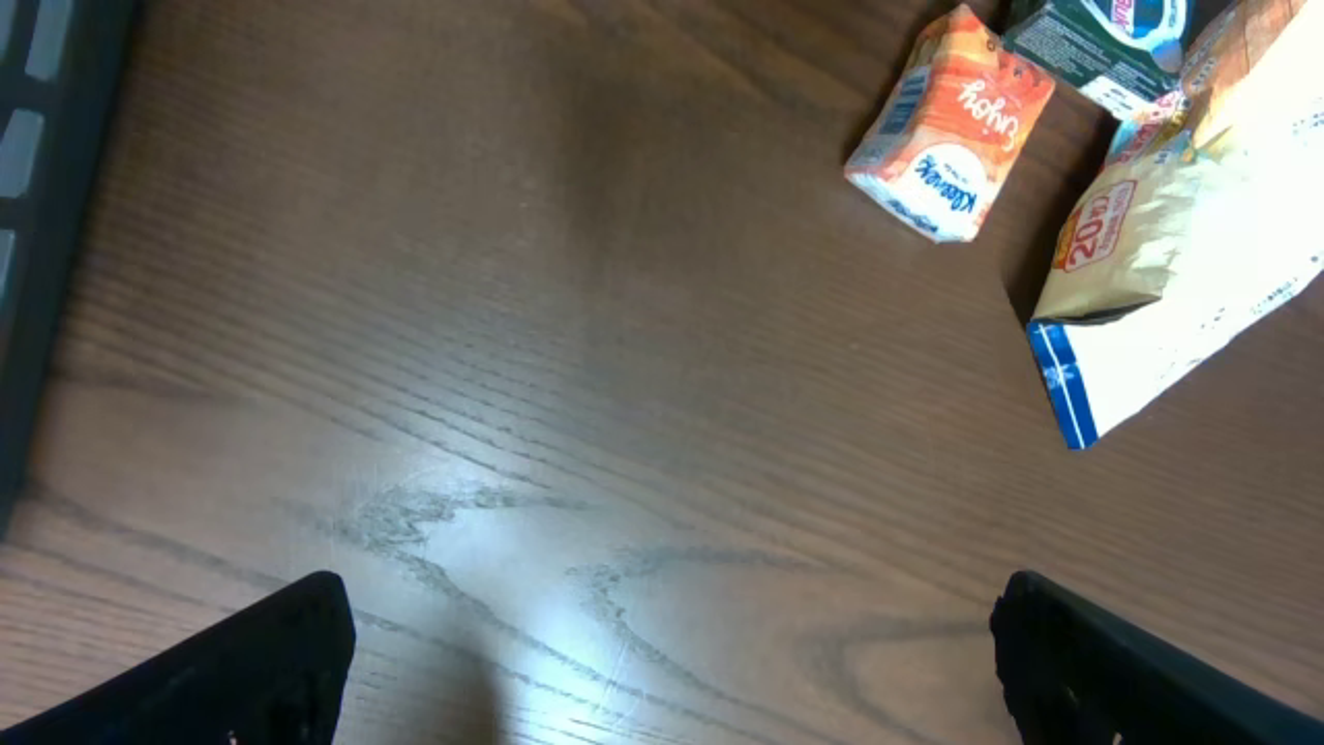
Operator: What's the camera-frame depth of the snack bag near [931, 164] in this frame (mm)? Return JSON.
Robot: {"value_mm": 247}
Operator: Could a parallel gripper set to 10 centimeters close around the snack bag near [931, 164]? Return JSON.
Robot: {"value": true}
